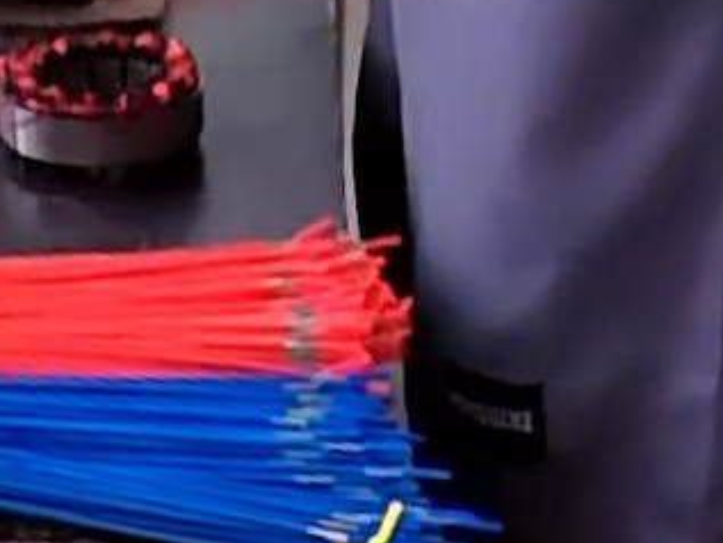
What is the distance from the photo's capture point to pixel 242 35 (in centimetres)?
80.8

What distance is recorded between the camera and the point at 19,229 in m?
0.679

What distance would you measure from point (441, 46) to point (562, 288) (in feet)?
0.380

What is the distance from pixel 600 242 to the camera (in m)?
0.621

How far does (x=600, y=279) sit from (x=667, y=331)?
32mm

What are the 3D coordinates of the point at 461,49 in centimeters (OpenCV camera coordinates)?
(4.0, -8.9, 65.1)

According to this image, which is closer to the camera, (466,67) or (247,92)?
(466,67)

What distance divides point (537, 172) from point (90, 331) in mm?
186

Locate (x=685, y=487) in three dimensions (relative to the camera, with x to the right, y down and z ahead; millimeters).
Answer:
(126, 84, 635)

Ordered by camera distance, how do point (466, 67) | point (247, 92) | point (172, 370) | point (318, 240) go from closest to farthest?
point (172, 370)
point (318, 240)
point (466, 67)
point (247, 92)

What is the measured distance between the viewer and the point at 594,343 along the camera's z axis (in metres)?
0.625

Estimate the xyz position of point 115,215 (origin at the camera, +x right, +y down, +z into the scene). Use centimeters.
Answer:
(-10.4, -2.4, 68.6)

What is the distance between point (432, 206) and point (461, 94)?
1.93 inches

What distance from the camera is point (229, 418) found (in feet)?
1.651

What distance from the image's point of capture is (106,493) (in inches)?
18.93

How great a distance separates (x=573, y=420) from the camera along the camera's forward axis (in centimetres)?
63.6

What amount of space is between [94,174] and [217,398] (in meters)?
0.199

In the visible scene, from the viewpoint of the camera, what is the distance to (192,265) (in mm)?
566

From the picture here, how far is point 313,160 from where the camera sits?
71.6 cm

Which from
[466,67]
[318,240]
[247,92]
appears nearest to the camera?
[318,240]

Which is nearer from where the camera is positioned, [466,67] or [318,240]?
[318,240]

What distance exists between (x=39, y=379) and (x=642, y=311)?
0.766 feet
